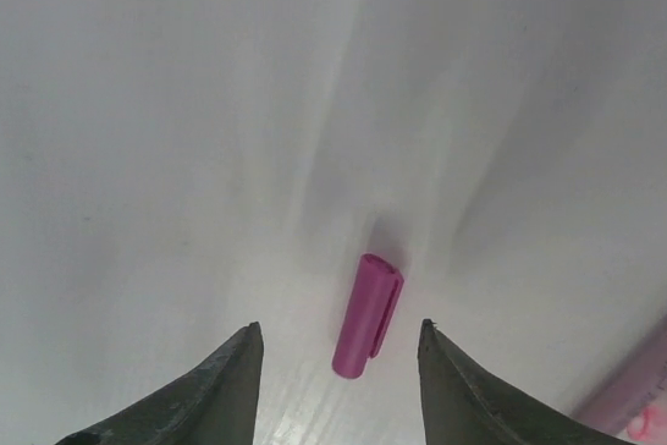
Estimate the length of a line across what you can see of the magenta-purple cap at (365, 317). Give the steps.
True span: about 1.5 cm
Edge pixels: (345, 312), (388, 324)
Span in pixels = sqrt((388 - 345)^2 + (324 - 312)^2) = 45 px
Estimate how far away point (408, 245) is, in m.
0.160
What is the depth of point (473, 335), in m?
0.168
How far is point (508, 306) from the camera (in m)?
0.162
